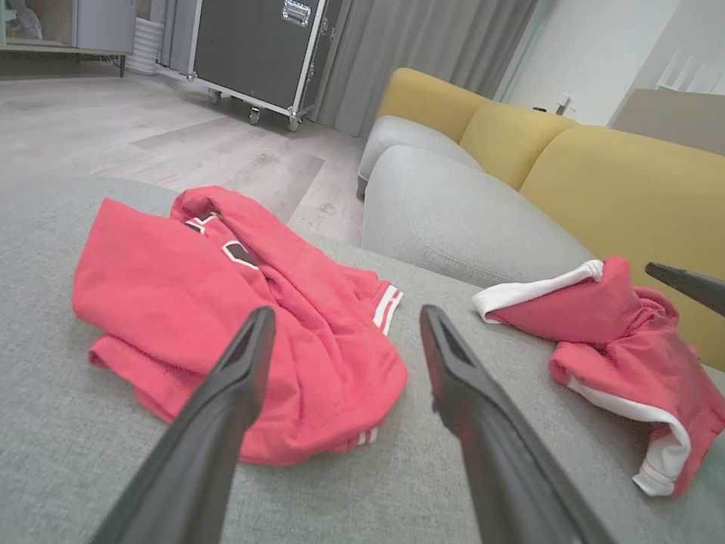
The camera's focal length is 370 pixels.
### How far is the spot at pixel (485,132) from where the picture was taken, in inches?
About 87.8in

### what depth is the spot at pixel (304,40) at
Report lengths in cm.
About 223.2cm

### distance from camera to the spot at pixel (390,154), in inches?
About 55.2in

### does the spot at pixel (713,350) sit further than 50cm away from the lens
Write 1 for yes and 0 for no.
1

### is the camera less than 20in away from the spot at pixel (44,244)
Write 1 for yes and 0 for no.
1

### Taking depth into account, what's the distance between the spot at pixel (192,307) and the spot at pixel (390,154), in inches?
About 51.3in

